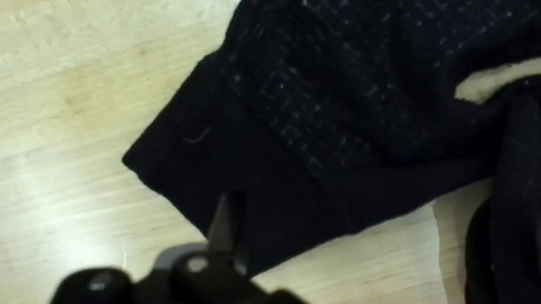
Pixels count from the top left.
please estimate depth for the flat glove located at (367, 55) Approx. 172 mm.
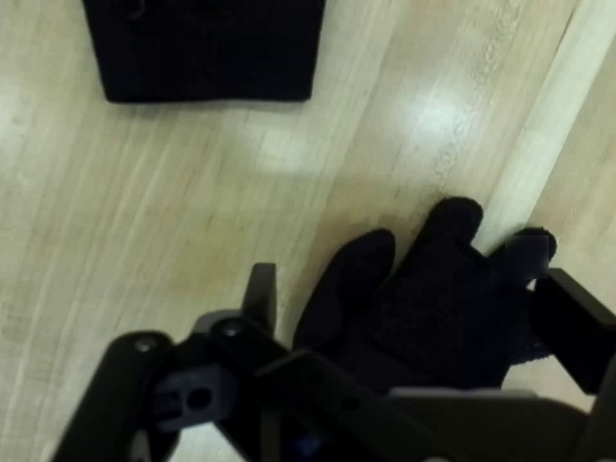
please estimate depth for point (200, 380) Approx. 110 mm.
